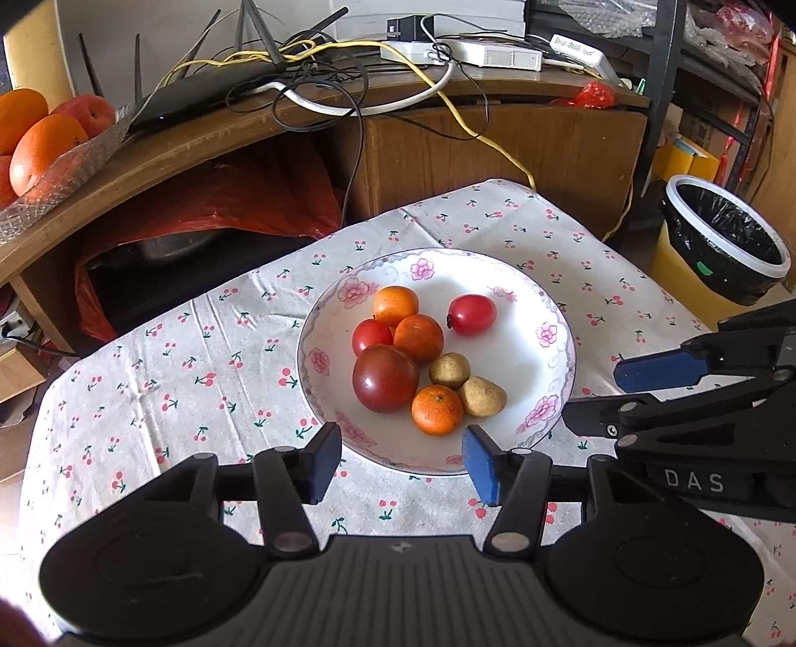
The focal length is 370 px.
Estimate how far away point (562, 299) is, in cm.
29.6
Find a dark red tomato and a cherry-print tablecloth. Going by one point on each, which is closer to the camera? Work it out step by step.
Dark red tomato: at (386, 378), depth ≈ 21.1 cm
Cherry-print tablecloth: at (149, 378), depth ≈ 25.7 cm
Comparison: 21.1 < 25.7
Closer: dark red tomato
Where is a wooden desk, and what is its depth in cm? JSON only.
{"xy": [500, 136], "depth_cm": 35.9}
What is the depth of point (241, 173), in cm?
37.0
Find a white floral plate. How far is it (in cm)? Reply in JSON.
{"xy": [523, 359], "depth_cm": 25.0}
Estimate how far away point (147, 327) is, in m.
0.284
